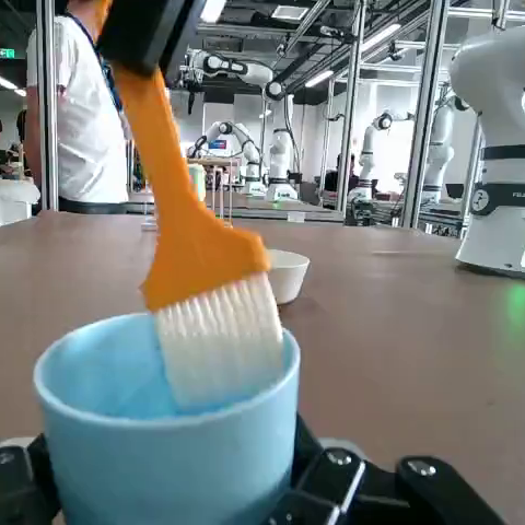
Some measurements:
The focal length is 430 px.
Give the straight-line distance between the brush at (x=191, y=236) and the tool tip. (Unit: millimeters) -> 72 mm.
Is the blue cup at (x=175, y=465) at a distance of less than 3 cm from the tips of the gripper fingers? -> No.
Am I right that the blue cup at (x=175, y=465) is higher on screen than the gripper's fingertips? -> No.
